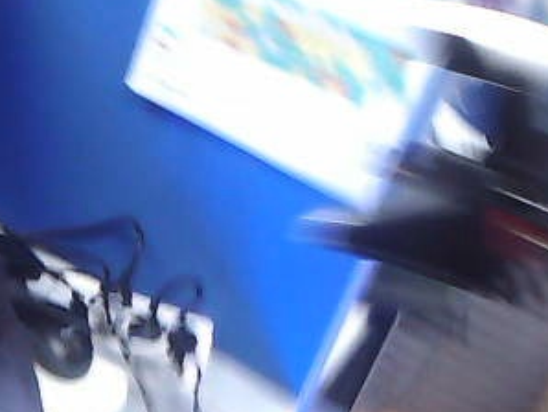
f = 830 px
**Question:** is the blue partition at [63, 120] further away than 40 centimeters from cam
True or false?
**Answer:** true

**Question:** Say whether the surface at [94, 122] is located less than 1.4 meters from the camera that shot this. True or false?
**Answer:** true

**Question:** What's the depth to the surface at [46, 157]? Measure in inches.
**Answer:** 40.2 inches, roughly.

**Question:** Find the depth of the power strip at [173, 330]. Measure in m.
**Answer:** The depth is 0.934 meters.

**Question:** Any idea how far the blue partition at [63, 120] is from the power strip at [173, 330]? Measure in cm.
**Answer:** Straight line: 28.9 centimeters.

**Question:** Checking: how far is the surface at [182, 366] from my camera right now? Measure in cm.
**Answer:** Looks like 89.9 centimeters.

